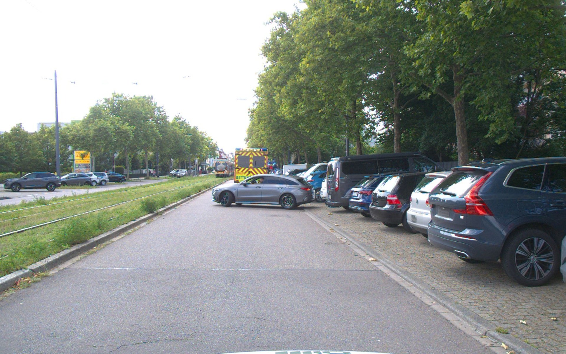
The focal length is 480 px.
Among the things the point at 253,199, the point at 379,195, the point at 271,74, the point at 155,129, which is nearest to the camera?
the point at 379,195

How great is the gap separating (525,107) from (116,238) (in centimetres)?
2488

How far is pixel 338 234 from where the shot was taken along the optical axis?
12149 millimetres

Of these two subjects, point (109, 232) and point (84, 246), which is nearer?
point (84, 246)

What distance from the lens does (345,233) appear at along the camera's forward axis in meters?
12.1

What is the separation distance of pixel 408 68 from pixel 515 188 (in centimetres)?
1233

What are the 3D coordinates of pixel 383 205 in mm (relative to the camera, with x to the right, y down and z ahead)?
(2445, 760, 12167)

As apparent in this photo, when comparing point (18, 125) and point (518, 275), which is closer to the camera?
point (518, 275)

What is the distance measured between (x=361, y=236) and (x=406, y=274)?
13.1 feet

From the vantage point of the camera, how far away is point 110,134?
185 ft

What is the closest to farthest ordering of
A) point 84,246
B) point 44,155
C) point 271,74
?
point 84,246 < point 271,74 < point 44,155

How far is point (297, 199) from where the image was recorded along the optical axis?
66.5 ft

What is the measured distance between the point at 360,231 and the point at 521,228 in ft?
19.0

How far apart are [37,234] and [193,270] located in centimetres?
618

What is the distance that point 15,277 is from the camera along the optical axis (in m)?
6.34

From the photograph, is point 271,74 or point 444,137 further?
point 444,137

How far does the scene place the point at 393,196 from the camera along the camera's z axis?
1176 centimetres

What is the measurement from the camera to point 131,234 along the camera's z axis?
37.6 feet

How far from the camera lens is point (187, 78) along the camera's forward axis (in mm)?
22322

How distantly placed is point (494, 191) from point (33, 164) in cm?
5753

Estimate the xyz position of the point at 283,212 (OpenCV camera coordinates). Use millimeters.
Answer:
(-167, 1422, 18689)

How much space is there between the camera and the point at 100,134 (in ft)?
183

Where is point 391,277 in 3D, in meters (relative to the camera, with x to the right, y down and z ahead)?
(1.56, 1.47, 7.13)
